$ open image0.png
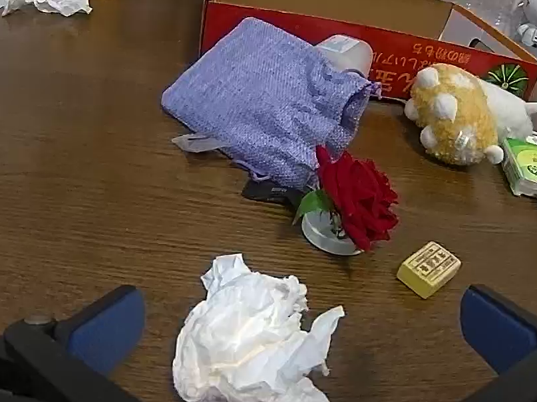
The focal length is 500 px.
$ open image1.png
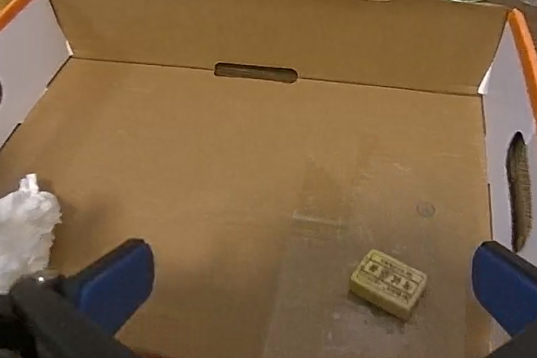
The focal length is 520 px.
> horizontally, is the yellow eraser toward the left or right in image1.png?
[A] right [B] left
A
